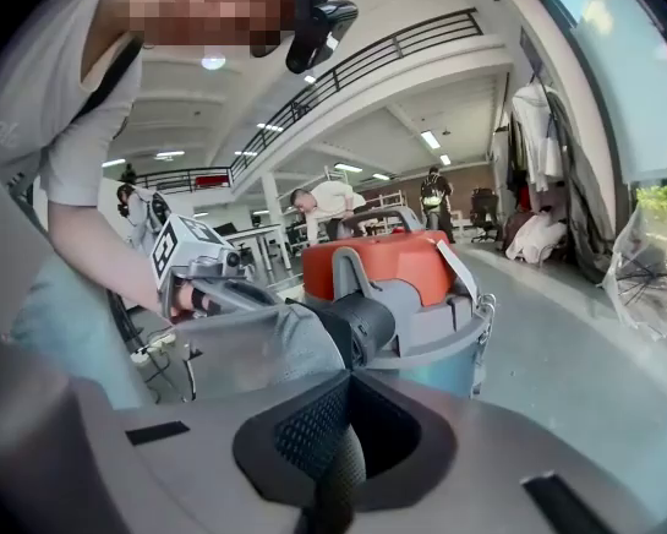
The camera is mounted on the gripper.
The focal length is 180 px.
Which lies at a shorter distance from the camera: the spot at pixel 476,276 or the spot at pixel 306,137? The spot at pixel 476,276
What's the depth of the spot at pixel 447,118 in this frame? 3.43 meters
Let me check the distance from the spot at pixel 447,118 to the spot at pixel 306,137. 3.55 meters
